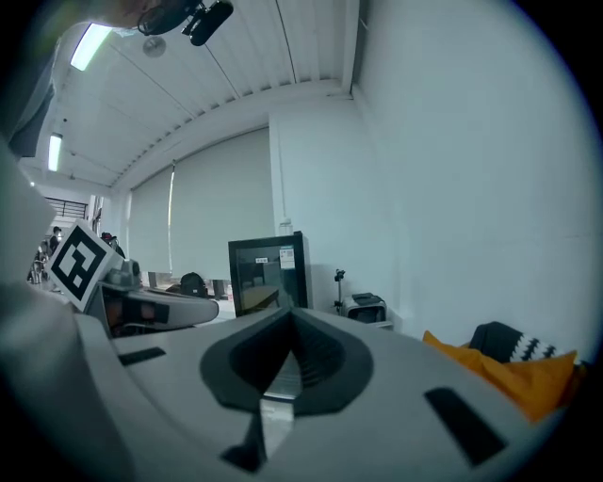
**Question:** Judging by depth only, is point (246, 299) nearer to the viewer than point (228, 275)?
**Answer:** yes

**Question:** What's the distance to point (244, 188) from the camera position? Tell me briefly.
**Answer:** Roughly 1.49 m.

**Question:** How far is point (247, 176) to point (228, 275)? Tell me briefly.
**Answer:** Around 1.14 m, point to point.

**Question:** In this picture, how far from the camera is point (247, 176)? Tell me briefly.
**Answer:** Estimated at 1.49 m.

**Question:** Does point (219, 216) sit beyond the 2 m mark from the camera?
**Answer:** no

